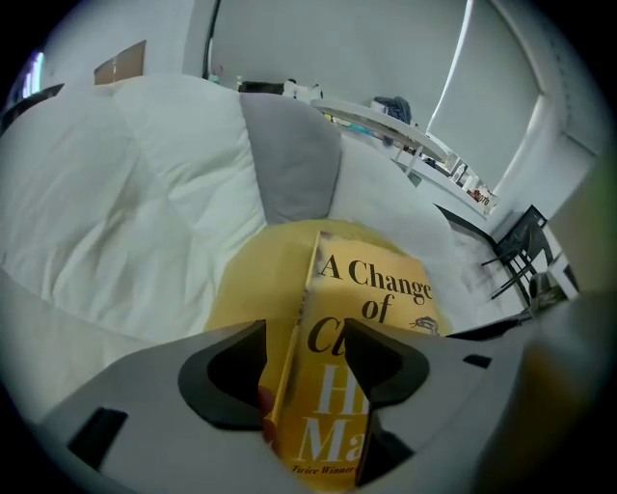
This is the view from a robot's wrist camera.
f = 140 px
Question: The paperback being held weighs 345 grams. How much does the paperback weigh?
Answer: 345 grams

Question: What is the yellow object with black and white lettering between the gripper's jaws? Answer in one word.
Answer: Book

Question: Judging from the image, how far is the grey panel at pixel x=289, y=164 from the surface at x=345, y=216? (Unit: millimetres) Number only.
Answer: 157

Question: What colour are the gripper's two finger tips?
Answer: Black

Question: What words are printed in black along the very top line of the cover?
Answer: A Change

